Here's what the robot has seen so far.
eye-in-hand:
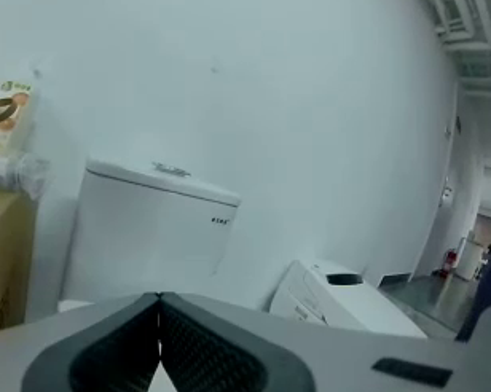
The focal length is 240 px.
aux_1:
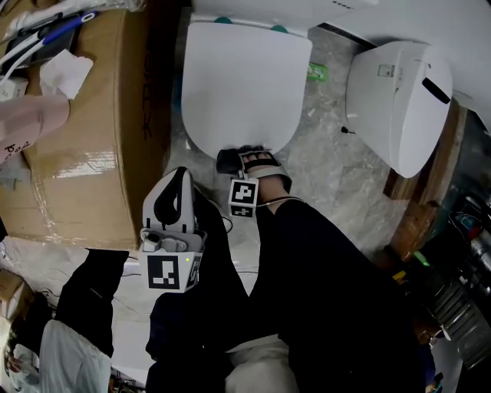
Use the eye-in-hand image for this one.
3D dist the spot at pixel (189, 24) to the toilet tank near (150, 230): 23 in
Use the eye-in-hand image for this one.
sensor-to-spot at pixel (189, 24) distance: 24 in
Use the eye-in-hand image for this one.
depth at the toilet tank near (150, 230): 18 in
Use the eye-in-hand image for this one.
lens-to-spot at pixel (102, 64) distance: 19 in
